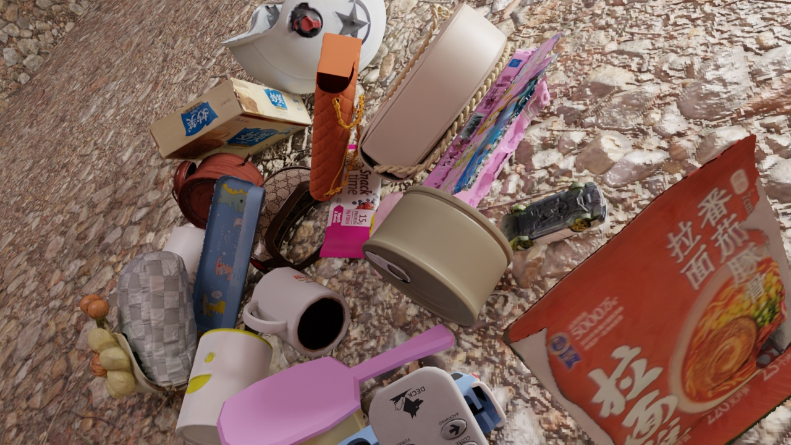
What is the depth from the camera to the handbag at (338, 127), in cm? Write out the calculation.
Edge pixels: (337, 34), (329, 199)
Physical span across the view: about 20.0 cm
Span in pixels = sqrt((337 - 329)^2 + (199 - 34)^2) = 165 px
Focal length: about 570 px
Depth = focal length * physical span / span in pixels = 570 * 20.0 / 165 = 69.1 cm
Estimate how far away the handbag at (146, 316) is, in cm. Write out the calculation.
Edge pixels: (143, 253), (143, 392)
Physical span across the view: about 17.0 cm
Span in pixels = 392 - 253 = 139 px
Depth = focal length * physical span / span in pixels = 570 * 17.0 / 139 = 69.7 cm
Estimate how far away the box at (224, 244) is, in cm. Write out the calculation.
Edge pixels: (238, 178), (205, 332)
Physical span across the view: about 19.8 cm
Span in pixels = sqrt((238 - 205)^2 + (332 - 178)^2) = 157 px
Depth = focal length * physical span / span in pixels = 570 * 19.8 / 157 = 71.9 cm
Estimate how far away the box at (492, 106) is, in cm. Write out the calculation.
Edge pixels: (560, 34), (447, 193)
Physical span across the view: about 20.7 cm
Span in pixels = sqrt((560 - 447)^2 + (193 - 34)^2) = 195 px
Depth = focal length * physical span / span in pixels = 570 * 20.7 / 195 = 60.5 cm
